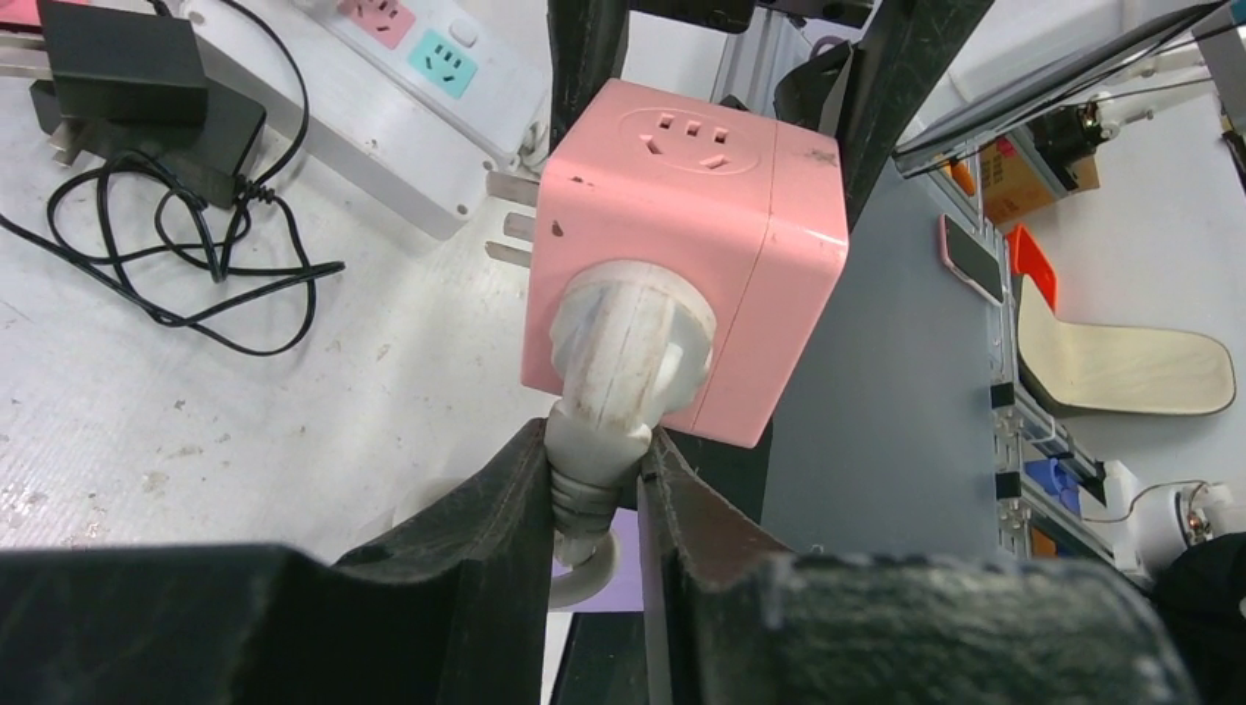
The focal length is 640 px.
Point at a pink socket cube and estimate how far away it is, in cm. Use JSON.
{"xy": [694, 187], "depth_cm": 12.0}
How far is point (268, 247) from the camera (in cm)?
31.0
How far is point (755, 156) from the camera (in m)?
0.14
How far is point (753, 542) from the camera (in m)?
0.08
